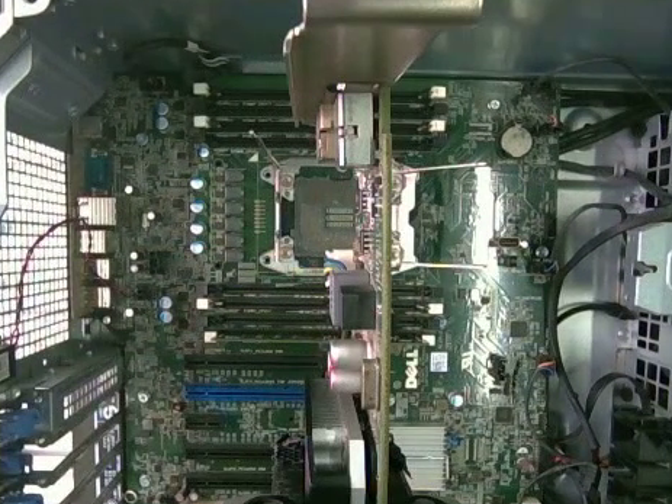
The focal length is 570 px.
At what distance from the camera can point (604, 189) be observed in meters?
0.396

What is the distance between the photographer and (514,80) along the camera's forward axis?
14.96 inches

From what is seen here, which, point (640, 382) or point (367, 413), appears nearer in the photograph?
point (367, 413)

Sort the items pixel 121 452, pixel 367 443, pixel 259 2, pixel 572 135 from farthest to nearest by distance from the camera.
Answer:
pixel 572 135 → pixel 121 452 → pixel 259 2 → pixel 367 443

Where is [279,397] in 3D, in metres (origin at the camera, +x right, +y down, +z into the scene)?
(-0.038, 0.096, 0.373)

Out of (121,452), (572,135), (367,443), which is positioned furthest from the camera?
(572,135)

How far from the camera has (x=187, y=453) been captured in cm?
37.1

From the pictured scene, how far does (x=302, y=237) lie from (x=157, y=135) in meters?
0.115

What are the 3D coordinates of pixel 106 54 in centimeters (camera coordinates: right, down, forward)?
(-12.8, -11.0, 32.0)

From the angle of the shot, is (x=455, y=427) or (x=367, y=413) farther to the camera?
(x=455, y=427)

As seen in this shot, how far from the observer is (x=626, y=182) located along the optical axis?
39.8 centimetres

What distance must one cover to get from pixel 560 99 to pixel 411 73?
0.102 m

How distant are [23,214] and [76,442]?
12.4 cm

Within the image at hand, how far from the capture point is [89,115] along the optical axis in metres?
0.343

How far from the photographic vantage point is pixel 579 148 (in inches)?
15.62

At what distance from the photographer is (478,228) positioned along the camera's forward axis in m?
0.334

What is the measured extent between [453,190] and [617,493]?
206mm

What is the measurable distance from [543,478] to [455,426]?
71 millimetres

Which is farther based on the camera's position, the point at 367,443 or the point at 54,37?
the point at 54,37

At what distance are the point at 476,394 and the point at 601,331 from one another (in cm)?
9.8

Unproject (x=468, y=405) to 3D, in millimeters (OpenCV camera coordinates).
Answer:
(89, 103, 381)

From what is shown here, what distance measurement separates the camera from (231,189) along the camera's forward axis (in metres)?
0.371

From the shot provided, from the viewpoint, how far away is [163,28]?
0.288 meters
